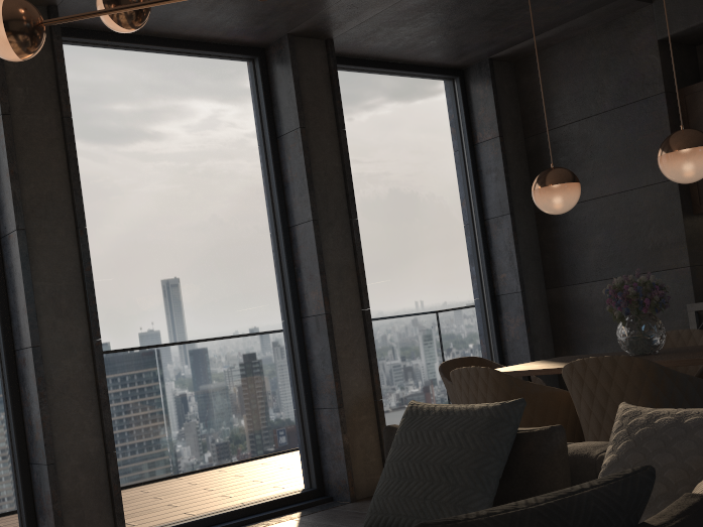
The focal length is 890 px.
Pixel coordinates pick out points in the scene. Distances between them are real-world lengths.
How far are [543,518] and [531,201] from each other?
6026 millimetres

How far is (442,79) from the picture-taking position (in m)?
7.10

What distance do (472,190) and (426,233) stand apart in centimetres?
64

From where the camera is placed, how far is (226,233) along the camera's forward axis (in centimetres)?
560

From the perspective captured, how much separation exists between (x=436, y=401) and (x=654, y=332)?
2568 mm

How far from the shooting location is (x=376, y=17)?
575 cm

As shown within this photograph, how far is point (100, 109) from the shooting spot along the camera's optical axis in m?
5.17

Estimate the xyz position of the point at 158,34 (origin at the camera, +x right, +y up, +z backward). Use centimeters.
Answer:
(-117, 138, -544)

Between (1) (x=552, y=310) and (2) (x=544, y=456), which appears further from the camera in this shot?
(1) (x=552, y=310)

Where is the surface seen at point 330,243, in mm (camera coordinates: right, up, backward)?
(-139, 128, -5778)

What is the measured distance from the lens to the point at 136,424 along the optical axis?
5.00 m

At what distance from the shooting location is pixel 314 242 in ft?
18.6

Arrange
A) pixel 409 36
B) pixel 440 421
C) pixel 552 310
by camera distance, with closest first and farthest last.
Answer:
pixel 440 421
pixel 409 36
pixel 552 310

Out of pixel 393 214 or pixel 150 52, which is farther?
pixel 393 214

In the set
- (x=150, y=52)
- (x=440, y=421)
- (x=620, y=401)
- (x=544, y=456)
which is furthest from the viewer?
(x=150, y=52)

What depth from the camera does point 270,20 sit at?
5.51 metres

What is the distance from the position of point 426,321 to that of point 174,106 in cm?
242

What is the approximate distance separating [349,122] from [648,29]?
2.12 meters

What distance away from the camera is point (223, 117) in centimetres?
572

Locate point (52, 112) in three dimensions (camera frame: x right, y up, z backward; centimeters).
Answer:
(-158, 80, -470)

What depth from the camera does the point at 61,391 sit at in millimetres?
4472

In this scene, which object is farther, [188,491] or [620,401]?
[188,491]

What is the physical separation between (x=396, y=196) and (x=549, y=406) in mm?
2978
